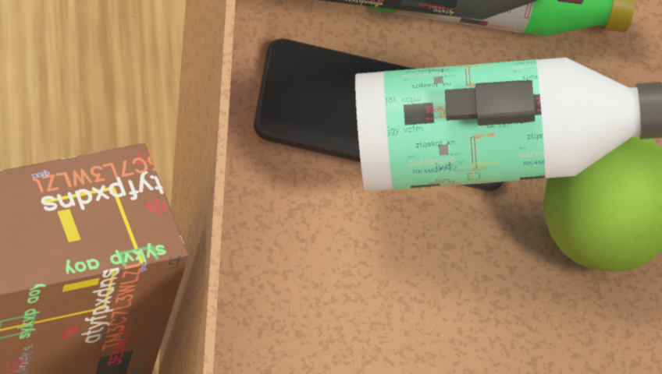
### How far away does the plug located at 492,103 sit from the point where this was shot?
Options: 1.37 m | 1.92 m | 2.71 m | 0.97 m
1.37 m

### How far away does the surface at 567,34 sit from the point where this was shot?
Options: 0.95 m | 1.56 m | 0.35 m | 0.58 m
1.56 m

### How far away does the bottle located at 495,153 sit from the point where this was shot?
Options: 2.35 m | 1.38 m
1.38 m

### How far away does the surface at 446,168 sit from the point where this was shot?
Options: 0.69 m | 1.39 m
1.39 m

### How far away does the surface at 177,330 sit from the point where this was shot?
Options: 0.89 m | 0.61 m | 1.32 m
1.32 m

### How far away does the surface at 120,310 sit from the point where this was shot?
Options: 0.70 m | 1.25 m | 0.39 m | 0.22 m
1.25 m

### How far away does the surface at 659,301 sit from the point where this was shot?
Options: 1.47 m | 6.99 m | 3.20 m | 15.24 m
1.47 m

